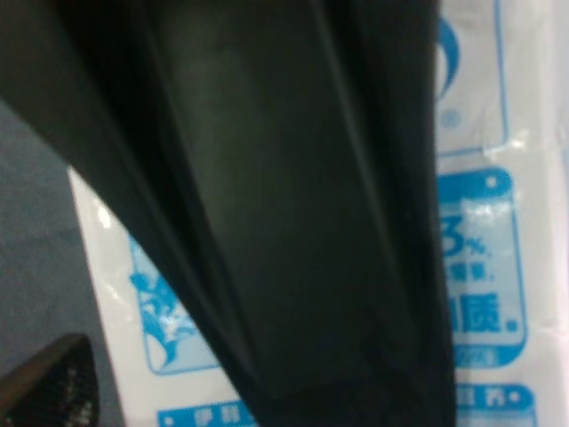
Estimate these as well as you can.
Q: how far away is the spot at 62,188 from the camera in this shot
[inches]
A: 15.6
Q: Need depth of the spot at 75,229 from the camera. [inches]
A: 15.2
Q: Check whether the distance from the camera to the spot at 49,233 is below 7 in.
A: No.
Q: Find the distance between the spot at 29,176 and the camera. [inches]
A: 15.4
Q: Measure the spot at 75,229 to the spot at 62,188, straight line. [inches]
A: 1.4
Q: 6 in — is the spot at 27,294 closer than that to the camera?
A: No.
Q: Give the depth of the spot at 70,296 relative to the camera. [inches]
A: 14.3
